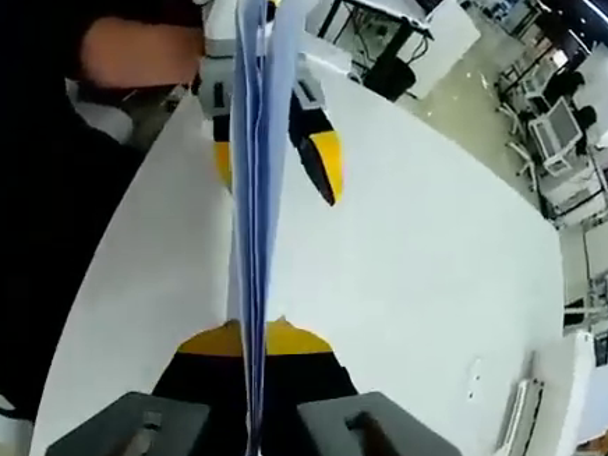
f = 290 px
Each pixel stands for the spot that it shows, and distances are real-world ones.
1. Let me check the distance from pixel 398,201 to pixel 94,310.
17.0 inches.
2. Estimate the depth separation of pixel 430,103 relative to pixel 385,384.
70.0 inches.
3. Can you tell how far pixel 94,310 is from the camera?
9.2 inches.
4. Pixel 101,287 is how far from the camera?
9.6 inches.
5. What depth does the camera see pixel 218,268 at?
12.0 inches.
